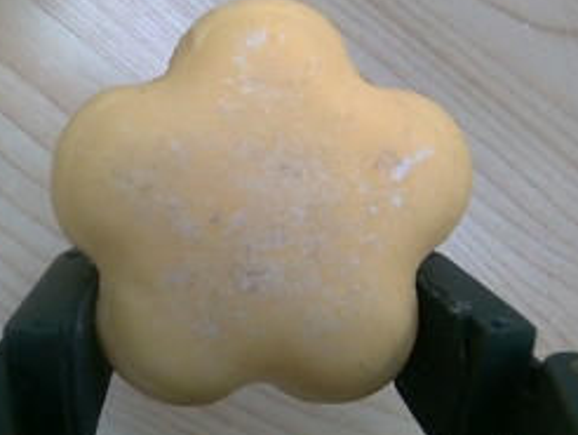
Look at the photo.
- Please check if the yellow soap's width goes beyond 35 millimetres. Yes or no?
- Yes
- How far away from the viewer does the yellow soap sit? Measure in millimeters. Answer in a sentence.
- I'd say 69 millimetres.
